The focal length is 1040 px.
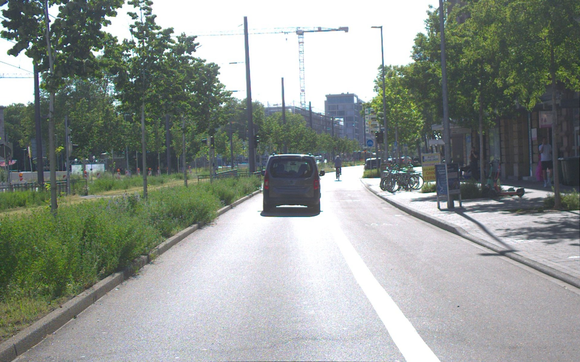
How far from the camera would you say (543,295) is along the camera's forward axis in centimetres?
1164

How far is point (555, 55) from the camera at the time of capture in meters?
25.3

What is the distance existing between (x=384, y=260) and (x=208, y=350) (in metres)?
7.72

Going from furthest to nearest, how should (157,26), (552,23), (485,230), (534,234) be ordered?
(157,26) > (552,23) > (485,230) > (534,234)

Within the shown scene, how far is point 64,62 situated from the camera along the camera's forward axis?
50.8ft

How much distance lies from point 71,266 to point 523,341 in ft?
17.6

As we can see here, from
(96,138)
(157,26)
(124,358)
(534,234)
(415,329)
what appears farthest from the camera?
(96,138)

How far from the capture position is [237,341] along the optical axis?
349 inches

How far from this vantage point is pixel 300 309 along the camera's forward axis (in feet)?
35.2

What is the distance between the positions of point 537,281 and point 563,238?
209 inches

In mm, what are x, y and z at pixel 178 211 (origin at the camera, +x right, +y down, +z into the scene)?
(-2477, 760, 23484)

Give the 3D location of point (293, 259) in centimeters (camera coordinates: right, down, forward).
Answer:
(8, 128, 1609)

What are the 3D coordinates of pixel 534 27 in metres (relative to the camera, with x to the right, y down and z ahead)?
(5.93, -3.57, 24.90)

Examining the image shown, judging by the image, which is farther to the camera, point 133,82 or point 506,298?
point 133,82

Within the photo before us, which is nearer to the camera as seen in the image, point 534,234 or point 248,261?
point 248,261

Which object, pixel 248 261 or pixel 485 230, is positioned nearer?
pixel 248 261

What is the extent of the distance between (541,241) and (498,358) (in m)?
10.1

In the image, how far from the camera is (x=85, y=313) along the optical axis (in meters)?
10.4

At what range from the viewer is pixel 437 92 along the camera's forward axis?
139ft

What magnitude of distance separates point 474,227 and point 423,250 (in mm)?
4115

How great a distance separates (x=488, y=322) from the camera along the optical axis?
32.1 ft

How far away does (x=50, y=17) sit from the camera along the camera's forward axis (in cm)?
1593

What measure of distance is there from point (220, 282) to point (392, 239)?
7235mm
